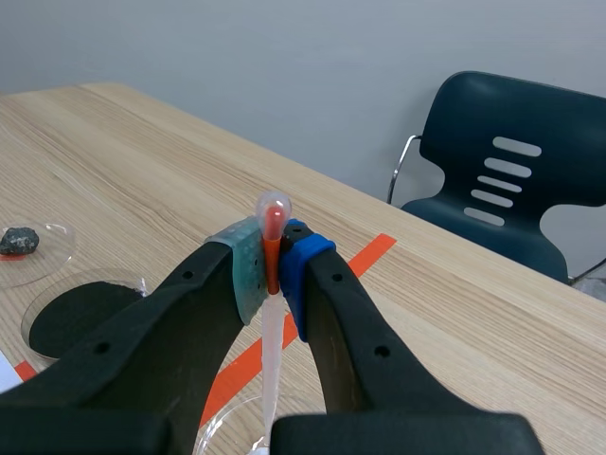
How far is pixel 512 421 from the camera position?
0.140 ft

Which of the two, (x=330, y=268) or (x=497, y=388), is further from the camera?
(x=497, y=388)

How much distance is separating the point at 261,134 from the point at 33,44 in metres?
0.643

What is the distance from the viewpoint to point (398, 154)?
1074 mm

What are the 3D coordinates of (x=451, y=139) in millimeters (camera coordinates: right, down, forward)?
(354, -214, 920)

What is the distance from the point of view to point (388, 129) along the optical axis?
3.391 feet

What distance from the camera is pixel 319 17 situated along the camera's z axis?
889mm

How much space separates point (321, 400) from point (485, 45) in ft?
3.064

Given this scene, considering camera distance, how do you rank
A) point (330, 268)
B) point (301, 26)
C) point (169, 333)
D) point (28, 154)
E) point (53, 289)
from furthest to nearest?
point (301, 26)
point (28, 154)
point (53, 289)
point (330, 268)
point (169, 333)

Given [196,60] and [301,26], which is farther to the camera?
[196,60]

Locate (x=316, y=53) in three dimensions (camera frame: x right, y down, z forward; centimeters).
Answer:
(2.0, -43.8, 93.9)

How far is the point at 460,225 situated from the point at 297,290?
97.7cm

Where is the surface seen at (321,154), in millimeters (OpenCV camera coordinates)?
(37, -211, 1109)

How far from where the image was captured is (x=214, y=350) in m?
0.088

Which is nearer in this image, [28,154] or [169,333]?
[169,333]

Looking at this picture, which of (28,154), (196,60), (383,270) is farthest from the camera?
(196,60)

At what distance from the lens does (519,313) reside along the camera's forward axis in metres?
0.337

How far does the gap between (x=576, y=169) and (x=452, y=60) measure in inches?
15.15

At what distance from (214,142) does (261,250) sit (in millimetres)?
494

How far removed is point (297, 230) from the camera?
0.349 feet

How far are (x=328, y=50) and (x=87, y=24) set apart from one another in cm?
61.4

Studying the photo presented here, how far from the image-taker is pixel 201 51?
0.956 meters

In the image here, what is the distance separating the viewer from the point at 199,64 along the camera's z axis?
97.8 cm
